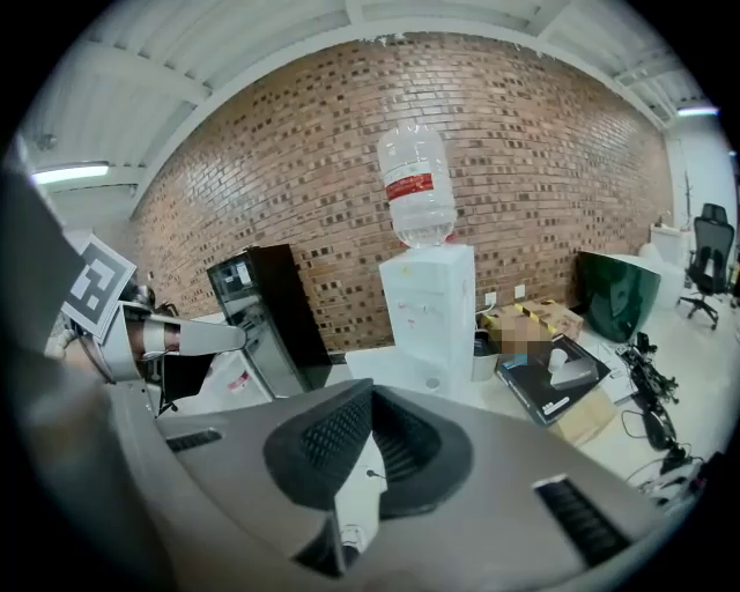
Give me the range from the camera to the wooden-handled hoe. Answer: I don't see a wooden-handled hoe.
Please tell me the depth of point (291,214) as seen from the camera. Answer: The depth is 98.9cm.
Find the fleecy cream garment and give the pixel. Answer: I can't tell, because I don't see any fleecy cream garment.
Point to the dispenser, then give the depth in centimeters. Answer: (431,312), 58.6cm
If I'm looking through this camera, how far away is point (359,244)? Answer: Looks like 102.8cm.
